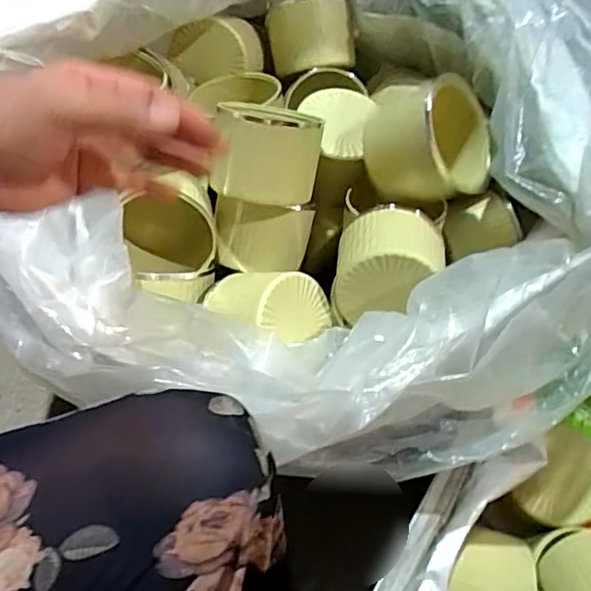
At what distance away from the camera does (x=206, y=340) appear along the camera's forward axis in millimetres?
478

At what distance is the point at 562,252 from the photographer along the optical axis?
1.726 ft

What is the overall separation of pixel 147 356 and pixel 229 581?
175 millimetres

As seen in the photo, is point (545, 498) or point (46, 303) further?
point (545, 498)

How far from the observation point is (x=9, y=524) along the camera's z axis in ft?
1.05

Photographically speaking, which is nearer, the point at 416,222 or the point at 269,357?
the point at 269,357

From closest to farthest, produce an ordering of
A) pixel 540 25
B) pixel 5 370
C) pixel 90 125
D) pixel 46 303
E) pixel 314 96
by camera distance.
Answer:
1. pixel 90 125
2. pixel 46 303
3. pixel 540 25
4. pixel 314 96
5. pixel 5 370

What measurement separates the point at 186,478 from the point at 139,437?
0.117 ft

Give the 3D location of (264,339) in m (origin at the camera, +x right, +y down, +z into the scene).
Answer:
(-0.026, 0.037, 0.496)

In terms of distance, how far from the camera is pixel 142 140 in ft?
1.20

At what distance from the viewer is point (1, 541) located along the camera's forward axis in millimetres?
318

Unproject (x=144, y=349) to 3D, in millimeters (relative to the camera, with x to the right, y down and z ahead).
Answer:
(-116, 41, 462)

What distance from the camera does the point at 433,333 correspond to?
451 mm

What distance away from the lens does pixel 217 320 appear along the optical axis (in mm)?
477

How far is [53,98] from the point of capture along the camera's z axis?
28.1cm

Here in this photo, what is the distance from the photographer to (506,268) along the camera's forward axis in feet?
1.75

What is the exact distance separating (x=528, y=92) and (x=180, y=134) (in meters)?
0.39

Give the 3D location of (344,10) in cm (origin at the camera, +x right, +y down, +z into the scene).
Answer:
(5.9, -34.3, 72.3)

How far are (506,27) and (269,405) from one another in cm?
46.6

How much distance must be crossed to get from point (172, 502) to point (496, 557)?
37.1cm

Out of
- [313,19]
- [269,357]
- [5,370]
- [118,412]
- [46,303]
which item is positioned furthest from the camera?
[5,370]

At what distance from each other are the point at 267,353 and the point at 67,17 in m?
0.32

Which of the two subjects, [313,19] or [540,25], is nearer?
[540,25]
